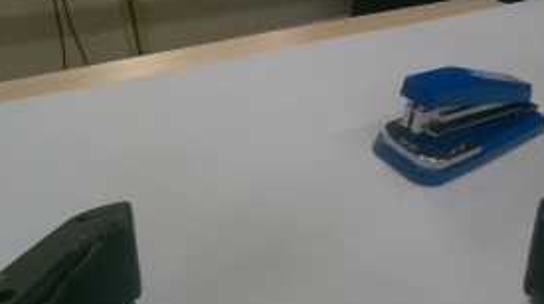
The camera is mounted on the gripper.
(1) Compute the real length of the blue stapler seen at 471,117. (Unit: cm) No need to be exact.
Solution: 12 centimeters
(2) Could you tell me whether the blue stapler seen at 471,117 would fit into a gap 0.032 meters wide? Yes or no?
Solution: No
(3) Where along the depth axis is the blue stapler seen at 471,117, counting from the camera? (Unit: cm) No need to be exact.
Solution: 28 centimeters
